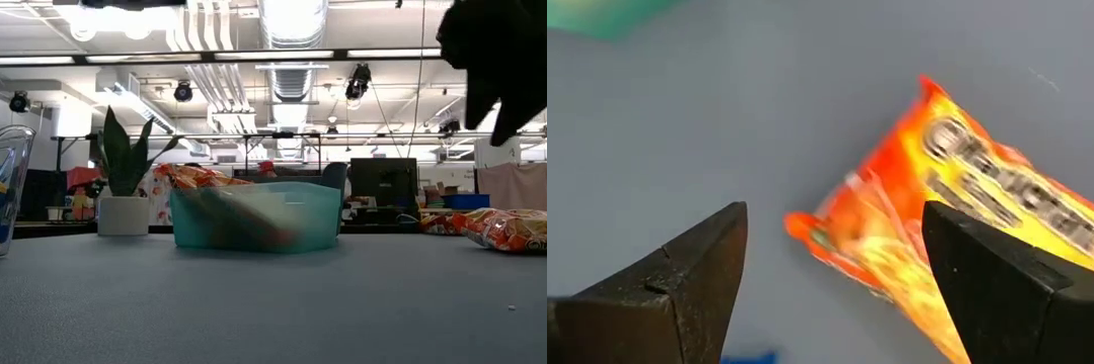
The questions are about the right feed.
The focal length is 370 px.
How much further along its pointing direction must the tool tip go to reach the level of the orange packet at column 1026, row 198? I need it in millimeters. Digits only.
60
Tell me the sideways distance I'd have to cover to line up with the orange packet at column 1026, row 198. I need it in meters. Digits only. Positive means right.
+0.093
